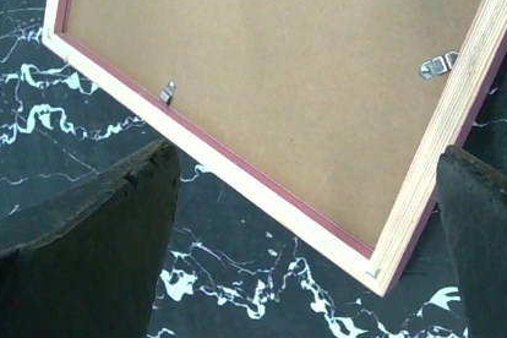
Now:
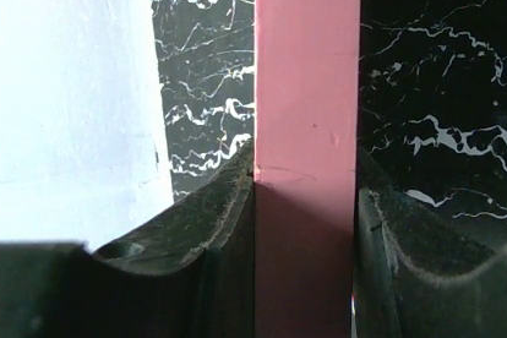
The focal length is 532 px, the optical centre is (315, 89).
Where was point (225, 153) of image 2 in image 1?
[23, 127]
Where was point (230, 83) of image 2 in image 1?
[25, 47]
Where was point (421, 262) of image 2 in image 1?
on the gripper
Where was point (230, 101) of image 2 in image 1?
[26, 66]
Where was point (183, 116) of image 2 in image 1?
out of view
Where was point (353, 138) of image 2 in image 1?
moved
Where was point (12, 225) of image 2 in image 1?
out of view
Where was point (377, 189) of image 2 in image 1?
on the gripper
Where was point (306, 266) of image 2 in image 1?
moved
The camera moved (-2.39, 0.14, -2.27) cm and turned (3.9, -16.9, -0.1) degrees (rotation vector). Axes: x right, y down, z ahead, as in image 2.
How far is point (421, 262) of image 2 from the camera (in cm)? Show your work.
Match in image 1: it moves with the camera, so can't triangulate
Depth by eye ≈ 7.0 cm
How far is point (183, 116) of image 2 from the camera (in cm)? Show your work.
Match in image 1: out of view, so can't triangulate
Depth by eye ≈ 65.6 cm
